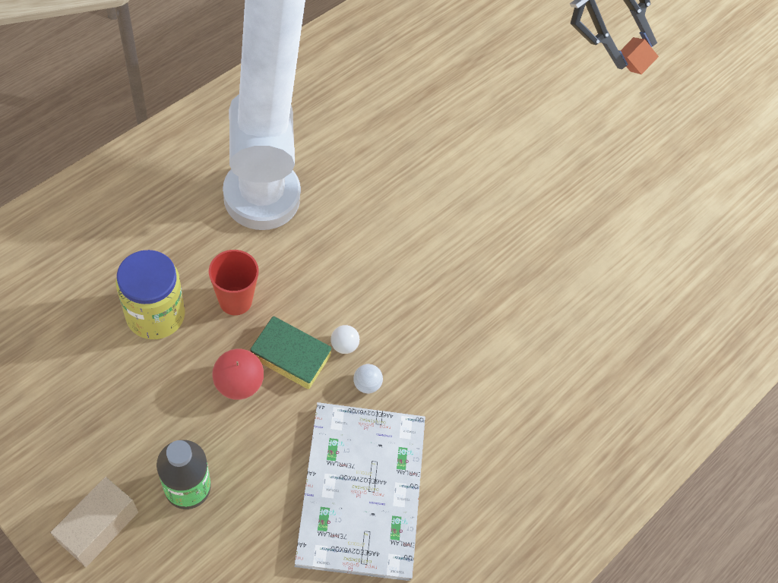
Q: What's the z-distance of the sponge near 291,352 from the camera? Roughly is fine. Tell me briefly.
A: The sponge near 291,352 is at a depth of 1.4 m.
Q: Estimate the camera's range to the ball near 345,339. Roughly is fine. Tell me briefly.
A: The ball near 345,339 sits 1.4 m from the camera.
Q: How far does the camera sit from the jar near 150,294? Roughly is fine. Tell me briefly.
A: The jar near 150,294 sits 1.3 m from the camera.
